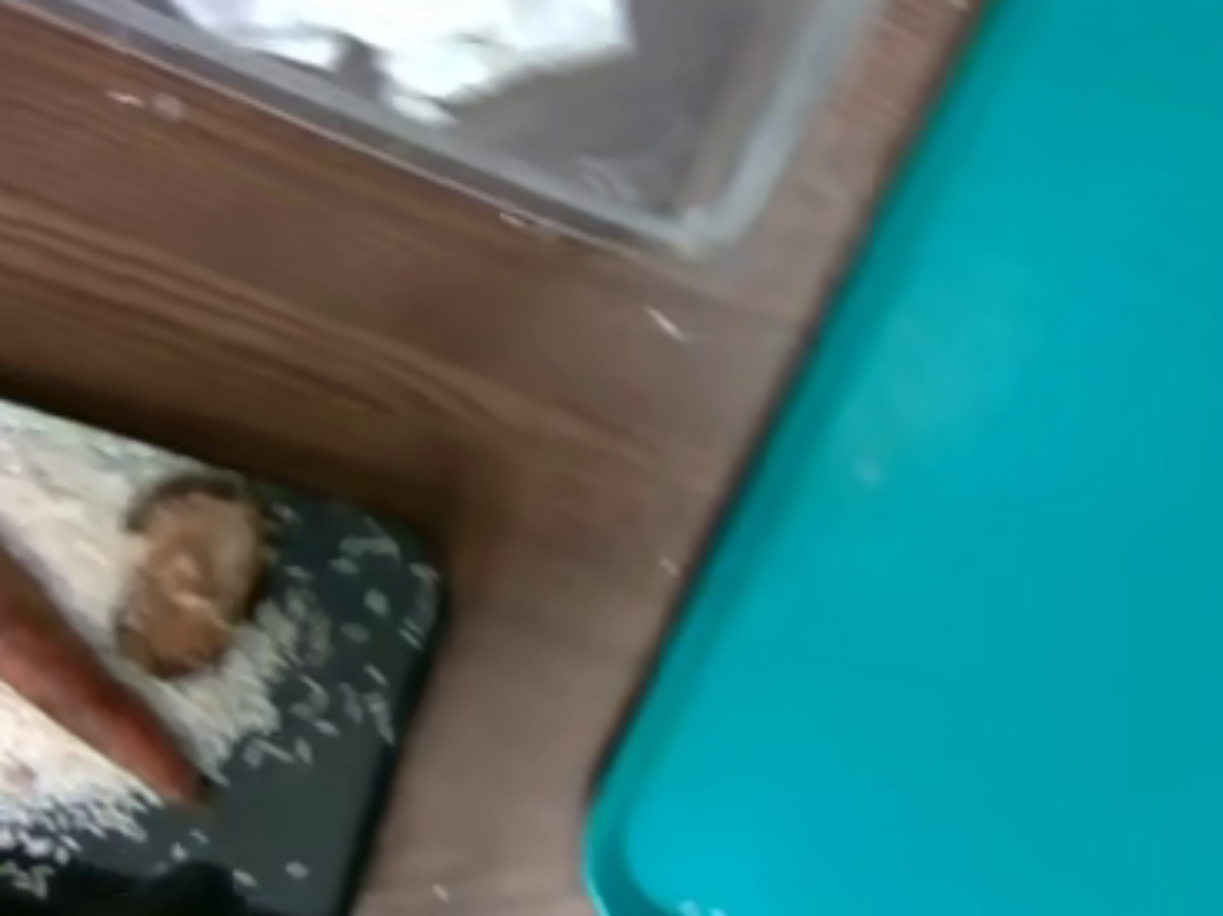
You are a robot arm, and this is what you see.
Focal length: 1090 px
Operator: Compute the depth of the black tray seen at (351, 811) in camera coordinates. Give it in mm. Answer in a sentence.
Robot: The distance between the lens and the black tray seen at (351, 811) is 374 mm.
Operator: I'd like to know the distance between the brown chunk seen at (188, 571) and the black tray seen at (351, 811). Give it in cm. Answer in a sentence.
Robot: The distance separating the brown chunk seen at (188, 571) and the black tray seen at (351, 811) is roughly 10.2 cm.
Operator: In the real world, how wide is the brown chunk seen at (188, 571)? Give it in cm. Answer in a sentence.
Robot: The true width of the brown chunk seen at (188, 571) is 3.5 cm.
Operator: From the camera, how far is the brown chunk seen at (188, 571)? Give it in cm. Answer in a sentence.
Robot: The depth of the brown chunk seen at (188, 571) is 32.8 cm.
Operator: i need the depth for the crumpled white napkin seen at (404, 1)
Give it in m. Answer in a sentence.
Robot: The depth of the crumpled white napkin seen at (404, 1) is 0.306 m.
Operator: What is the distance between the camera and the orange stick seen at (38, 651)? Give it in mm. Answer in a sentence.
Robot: In camera coordinates, the orange stick seen at (38, 651) has a depth of 330 mm.
